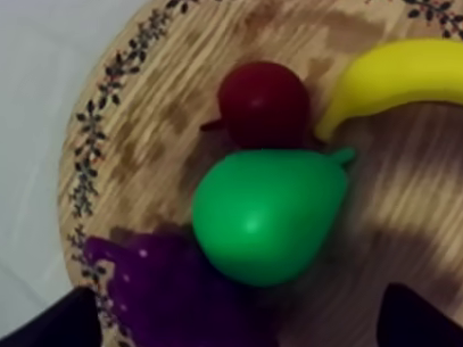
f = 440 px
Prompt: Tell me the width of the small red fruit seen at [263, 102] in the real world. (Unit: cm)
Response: 4.8 cm.

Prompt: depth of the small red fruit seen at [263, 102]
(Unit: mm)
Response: 213 mm.

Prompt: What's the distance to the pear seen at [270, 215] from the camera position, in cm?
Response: 20.0 cm.

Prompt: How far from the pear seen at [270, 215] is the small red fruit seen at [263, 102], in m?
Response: 0.057 m.

